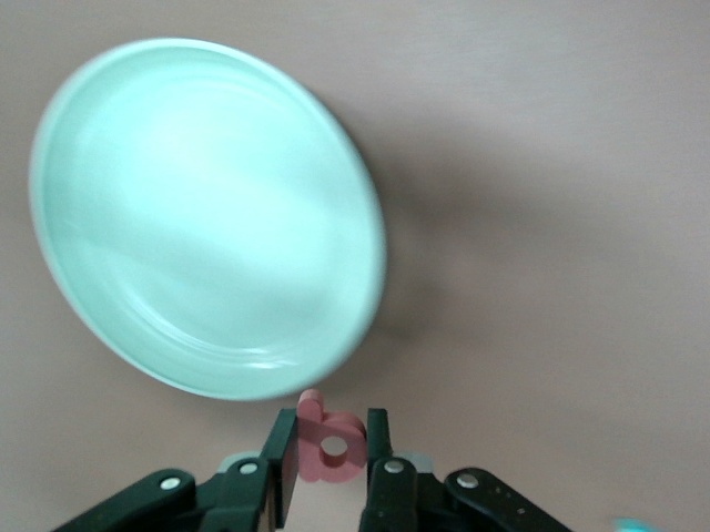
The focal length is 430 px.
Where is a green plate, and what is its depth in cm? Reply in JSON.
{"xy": [208, 216], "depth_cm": 24.5}
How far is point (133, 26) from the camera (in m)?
0.220
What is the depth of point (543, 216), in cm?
21.9
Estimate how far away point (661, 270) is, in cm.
21.8
